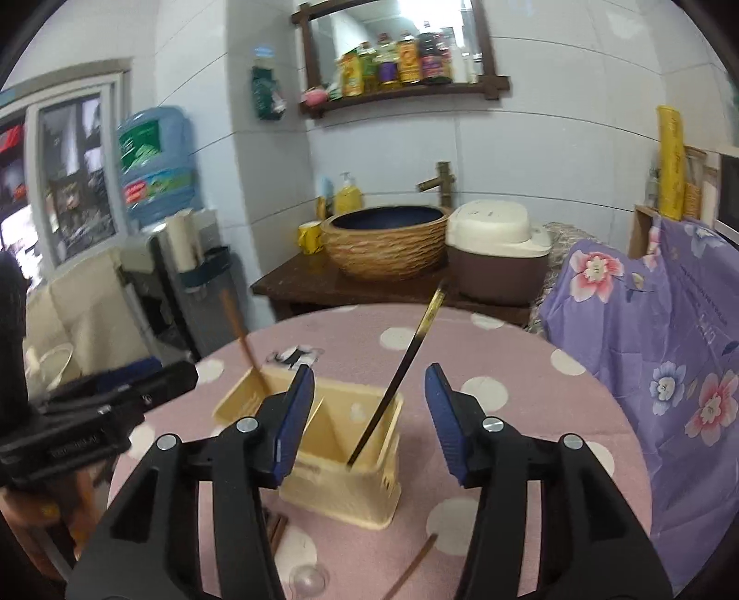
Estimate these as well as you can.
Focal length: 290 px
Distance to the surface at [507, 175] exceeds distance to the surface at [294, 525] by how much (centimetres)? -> 60.2 cm, approximately.
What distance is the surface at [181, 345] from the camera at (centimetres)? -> Roughly 85.7 cm.
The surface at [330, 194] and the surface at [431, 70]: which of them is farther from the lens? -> Looks like the surface at [330, 194].
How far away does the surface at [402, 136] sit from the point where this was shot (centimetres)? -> Estimated at 90.1 cm.
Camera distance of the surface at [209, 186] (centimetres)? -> Looks like 81.2 cm.
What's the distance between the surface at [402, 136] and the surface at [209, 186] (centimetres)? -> Close to 70.6 cm.
